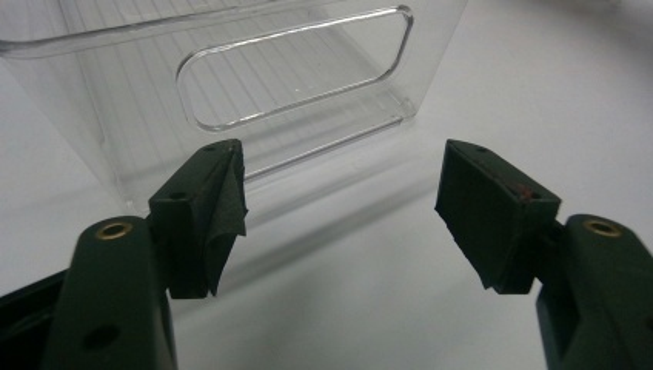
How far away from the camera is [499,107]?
200 mm

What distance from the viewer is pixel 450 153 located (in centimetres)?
10.1

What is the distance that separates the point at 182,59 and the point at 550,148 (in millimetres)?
190

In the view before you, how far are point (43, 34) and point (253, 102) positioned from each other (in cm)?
12.7

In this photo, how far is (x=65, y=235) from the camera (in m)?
0.126

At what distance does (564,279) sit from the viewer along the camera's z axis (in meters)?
0.068

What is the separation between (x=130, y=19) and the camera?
204mm

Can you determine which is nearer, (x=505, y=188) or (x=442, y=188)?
(x=505, y=188)

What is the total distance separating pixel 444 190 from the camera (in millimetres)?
105

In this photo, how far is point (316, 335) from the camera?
0.117 metres

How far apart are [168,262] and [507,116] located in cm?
19.6

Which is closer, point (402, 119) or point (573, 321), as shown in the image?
point (573, 321)

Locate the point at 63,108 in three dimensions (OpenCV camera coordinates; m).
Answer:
(-0.065, -0.019, 0.083)

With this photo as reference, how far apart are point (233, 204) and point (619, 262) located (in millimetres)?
86

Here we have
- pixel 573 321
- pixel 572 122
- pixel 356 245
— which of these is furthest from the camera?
pixel 572 122

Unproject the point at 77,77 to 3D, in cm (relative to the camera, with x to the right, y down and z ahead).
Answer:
(-5.8, -2.5, 7.8)

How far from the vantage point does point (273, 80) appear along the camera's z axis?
18.8 cm

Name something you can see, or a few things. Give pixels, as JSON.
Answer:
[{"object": "clear bin", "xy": [293, 70]}]
